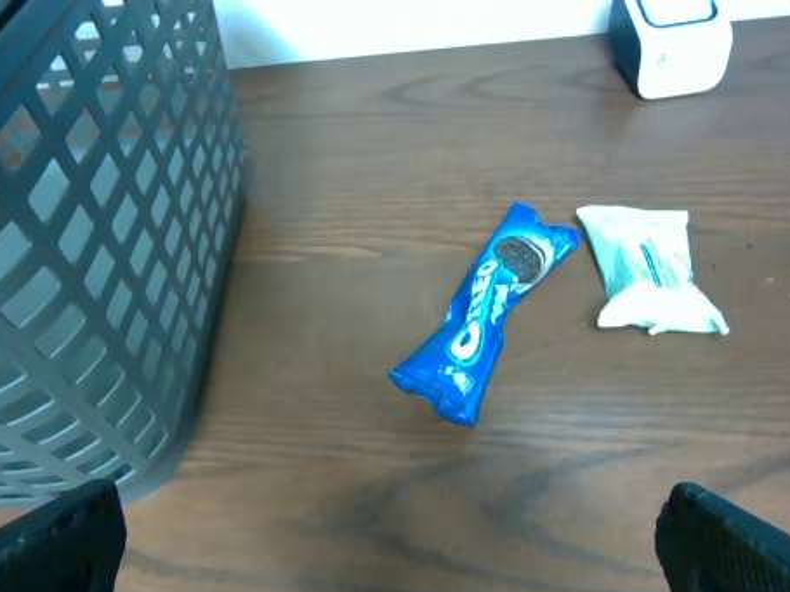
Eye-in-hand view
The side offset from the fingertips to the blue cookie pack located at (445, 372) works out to 0.038 metres right.
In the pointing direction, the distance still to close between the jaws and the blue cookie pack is 0.235 metres.
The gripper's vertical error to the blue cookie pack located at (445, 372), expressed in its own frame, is 0.120 metres down.
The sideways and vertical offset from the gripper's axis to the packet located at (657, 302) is 0.185 metres right and 0.091 metres down.
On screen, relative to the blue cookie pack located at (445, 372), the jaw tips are lower.
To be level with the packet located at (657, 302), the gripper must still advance 0.278 metres.
